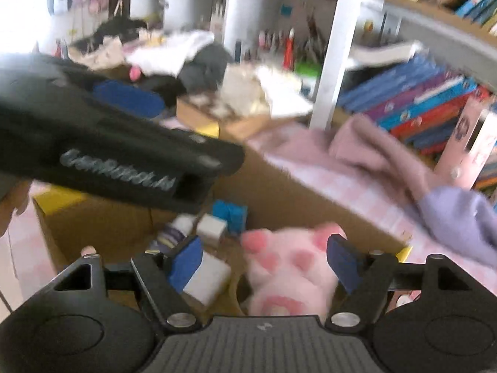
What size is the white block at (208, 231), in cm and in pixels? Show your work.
Actual span ≈ 3.3 cm
Edge pixels: (204, 243), (215, 217)
Span in the image = sqrt((215 - 204)^2 + (243 - 217)^2) = 28 px
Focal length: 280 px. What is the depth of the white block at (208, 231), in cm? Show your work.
Depth = focal length * actual span / span in the image = 280 * 3.3 / 28 = 33.0 cm
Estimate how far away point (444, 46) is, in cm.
52.2
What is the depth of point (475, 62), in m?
0.469
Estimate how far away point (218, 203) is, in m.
0.325
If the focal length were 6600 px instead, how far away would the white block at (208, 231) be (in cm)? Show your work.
Depth = focal length * actual span / span in the image = 6600 * 3.3 / 28 = 777.9 cm
